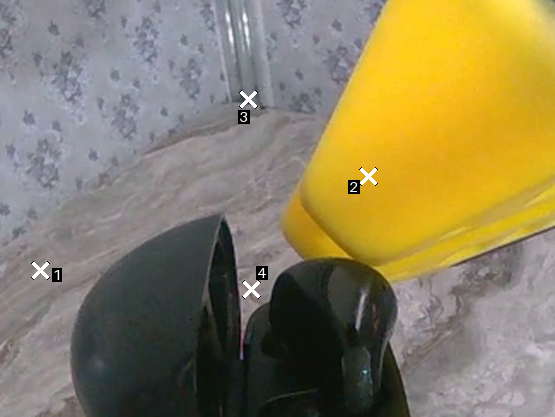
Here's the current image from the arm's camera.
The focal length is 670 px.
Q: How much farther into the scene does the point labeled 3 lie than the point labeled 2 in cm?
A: approximately 81.5 cm
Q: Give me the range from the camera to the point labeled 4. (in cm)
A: approximately 51.0 cm
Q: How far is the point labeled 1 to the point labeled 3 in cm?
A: approximately 41.6 cm
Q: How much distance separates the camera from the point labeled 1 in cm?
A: approximately 56.6 cm
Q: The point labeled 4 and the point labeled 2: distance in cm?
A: approximately 43.2 cm
